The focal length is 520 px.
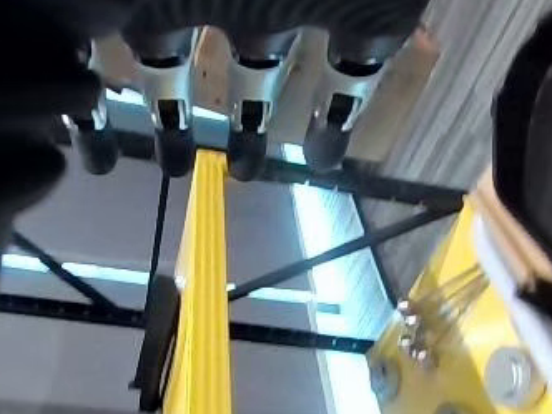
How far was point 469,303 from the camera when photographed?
2.371 feet

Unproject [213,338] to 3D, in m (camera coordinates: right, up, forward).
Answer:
(-0.061, -0.132, 0.510)

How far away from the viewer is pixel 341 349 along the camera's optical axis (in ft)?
3.34

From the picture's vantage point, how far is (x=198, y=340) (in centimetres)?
50.3

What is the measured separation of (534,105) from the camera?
15.07 inches

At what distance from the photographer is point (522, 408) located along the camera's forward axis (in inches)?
23.75

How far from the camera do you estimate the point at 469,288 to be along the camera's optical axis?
72.8 centimetres

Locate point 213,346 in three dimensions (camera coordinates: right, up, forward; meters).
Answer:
(-0.060, -0.139, 0.502)

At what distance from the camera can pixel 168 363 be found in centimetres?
67.3

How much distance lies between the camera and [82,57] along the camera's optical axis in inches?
3.12

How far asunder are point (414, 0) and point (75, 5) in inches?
2.56

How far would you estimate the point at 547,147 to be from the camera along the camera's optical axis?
0.37 meters

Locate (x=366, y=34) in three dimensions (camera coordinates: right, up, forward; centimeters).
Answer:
(1.6, 3.2, 10.9)
